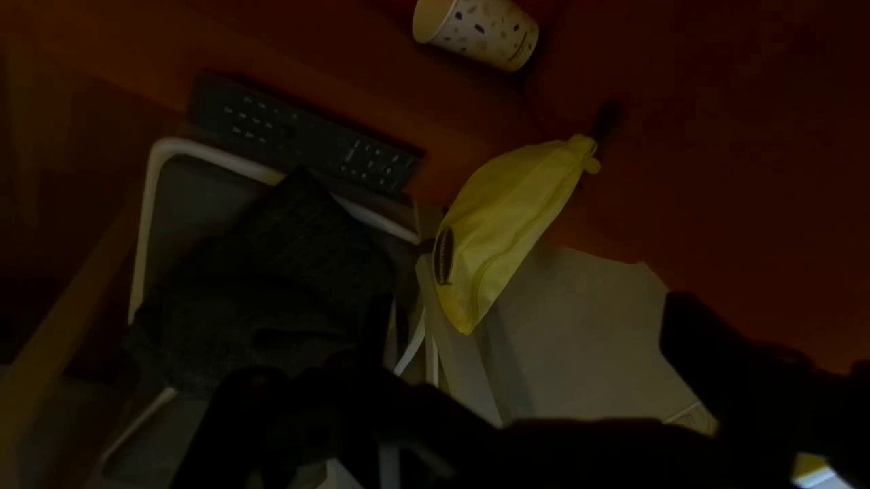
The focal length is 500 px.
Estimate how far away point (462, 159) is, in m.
0.432
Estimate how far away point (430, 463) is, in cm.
8.4
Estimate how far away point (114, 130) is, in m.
1.071
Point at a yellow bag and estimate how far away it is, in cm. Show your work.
Location: (514, 194)
Endpoints: (438, 295), (560, 140)
Apparent span = √((560 − 438)² + (295 − 140)²) = 197 px
True span ≈ 16.5 cm
Distance = focal length × true span / apparent span = 500 × 16.5 / 197 = 41.9 cm
